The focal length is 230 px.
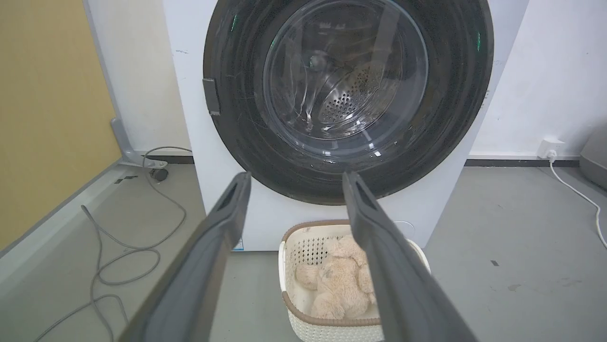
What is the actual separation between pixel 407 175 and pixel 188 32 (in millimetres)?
490

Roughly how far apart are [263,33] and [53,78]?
0.777 meters

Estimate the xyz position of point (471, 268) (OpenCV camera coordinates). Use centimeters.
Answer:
(49.0, 29.9, 65.5)

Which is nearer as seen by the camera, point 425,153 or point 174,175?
point 425,153

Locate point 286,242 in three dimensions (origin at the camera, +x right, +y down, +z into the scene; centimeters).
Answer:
(-3.7, 17.9, 53.3)

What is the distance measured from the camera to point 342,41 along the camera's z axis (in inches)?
16.85

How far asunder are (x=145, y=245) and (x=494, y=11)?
3.304 feet

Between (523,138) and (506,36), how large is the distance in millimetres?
1012

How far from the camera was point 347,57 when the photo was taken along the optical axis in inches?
17.79

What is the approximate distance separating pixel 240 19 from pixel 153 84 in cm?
78.1

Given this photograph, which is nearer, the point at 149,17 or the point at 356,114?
the point at 356,114

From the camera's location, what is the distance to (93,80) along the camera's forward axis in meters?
0.821

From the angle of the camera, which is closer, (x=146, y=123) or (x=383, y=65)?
(x=383, y=65)

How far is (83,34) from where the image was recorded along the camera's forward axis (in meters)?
0.764

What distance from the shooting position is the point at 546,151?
1088 millimetres

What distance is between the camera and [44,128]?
2.179 feet

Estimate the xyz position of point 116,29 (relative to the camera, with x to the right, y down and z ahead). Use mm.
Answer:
(-683, -501, 817)

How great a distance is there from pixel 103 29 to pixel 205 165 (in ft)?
2.589

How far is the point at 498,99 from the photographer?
977 mm

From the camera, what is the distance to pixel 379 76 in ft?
1.539

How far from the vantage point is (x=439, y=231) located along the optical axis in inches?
30.46
